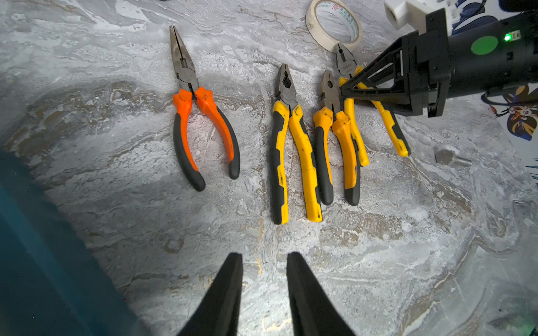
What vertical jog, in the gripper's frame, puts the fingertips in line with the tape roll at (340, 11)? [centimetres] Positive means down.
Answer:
-15.5
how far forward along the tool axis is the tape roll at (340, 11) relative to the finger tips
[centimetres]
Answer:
33.8
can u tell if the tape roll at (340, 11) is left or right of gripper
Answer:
right
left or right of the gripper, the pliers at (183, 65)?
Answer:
left
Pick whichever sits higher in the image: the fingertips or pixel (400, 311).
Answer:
the fingertips
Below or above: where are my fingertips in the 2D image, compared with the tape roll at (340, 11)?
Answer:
below
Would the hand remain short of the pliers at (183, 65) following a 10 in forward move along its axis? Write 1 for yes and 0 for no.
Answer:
0
